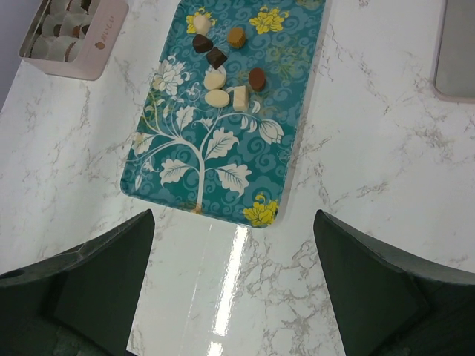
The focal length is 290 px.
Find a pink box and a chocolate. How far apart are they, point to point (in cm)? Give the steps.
Pink box: at (87, 66), depth ≈ 54.7 cm
Chocolate: at (202, 44), depth ≈ 48.0 cm
Offset across the image ≈ 22.6 cm
Depth offset = 54.7 − 48.0 = 6.7 cm
Distance = √(offset across the image² + depth offset²) = √(22.6² + 6.7²) = 23.6 cm
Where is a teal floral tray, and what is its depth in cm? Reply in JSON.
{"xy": [208, 161], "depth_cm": 44.0}
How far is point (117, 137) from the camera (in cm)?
52.1
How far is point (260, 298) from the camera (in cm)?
37.3
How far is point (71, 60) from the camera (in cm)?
57.3
